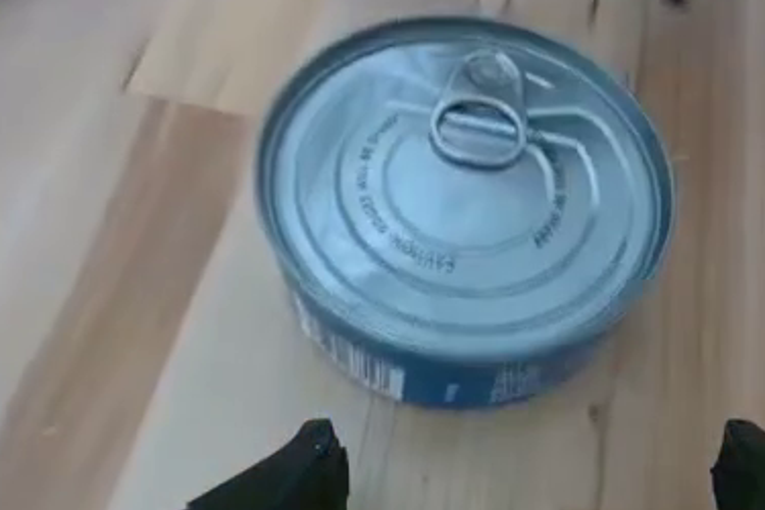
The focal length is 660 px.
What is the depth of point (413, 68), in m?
0.15
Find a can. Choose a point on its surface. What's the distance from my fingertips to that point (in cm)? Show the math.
Where the fingertips would meet: pixel (531, 458), depth ≈ 11.0 cm
Can: pixel (466, 192), depth ≈ 14.0 cm
Ahead = object depth - fingertip depth = 14.0 - 11.0 = 3.0 cm
Right of the fingertips ≈ -1.1 cm
Down from the fingertips ≈ -5.1 cm
Distance = √(ahead² + right² + down²) = √(3.0² + (-1.1)² + (-5.1)²) = 6.0 cm
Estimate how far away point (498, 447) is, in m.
0.15
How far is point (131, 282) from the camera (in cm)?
15.6
